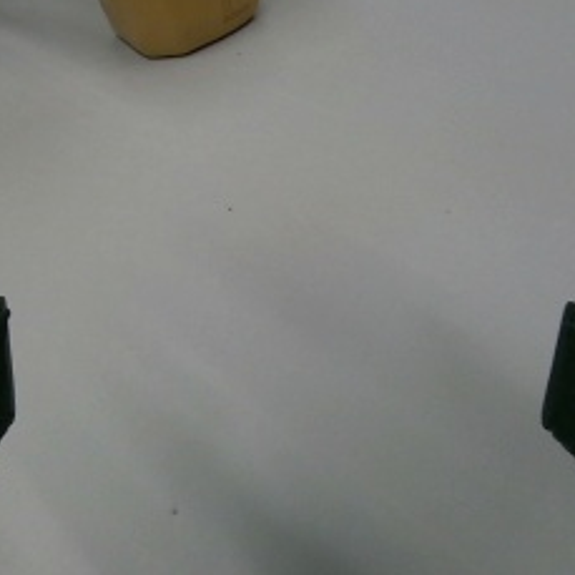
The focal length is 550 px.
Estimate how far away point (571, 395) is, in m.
0.083
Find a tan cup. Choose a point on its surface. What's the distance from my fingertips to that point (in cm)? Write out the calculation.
Where the fingertips would meet: pixel (265, 305), depth ≈ 11.2 cm
Tan cup: pixel (174, 11), depth ≈ 26.5 cm
Forward = object depth - fingertip depth = 26.5 - 11.2 = 15.3 cm
Right of the fingertips ≈ -3.2 cm
Down from the fingertips ≈ -13.4 cm
Distance = √(forward² + right² + down²) = √(15.3² + (-3.2)² + (-13.4)²) = 20.6 cm
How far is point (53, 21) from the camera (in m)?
0.334
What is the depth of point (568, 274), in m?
0.165
